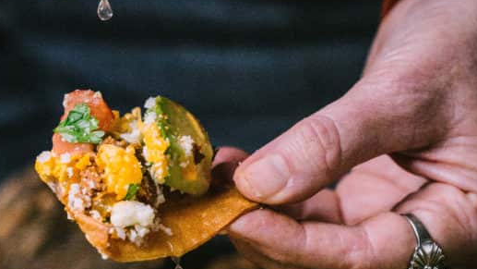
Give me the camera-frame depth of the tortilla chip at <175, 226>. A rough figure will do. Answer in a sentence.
Looking through the camera, the tortilla chip at <175, 226> is about 47 cm away.
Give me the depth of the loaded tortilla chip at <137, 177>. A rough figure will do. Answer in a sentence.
Looking through the camera, the loaded tortilla chip at <137, 177> is about 45 cm away.
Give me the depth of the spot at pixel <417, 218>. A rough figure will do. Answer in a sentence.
Looking through the camera, the spot at pixel <417, 218> is about 51 cm away.
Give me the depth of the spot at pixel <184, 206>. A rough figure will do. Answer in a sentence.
Looking through the camera, the spot at pixel <184, 206> is about 48 cm away.
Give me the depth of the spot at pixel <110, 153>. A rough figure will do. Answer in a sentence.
Looking through the camera, the spot at pixel <110, 153> is about 45 cm away.
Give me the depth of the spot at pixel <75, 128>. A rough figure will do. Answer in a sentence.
Looking through the camera, the spot at pixel <75, 128> is about 46 cm away.
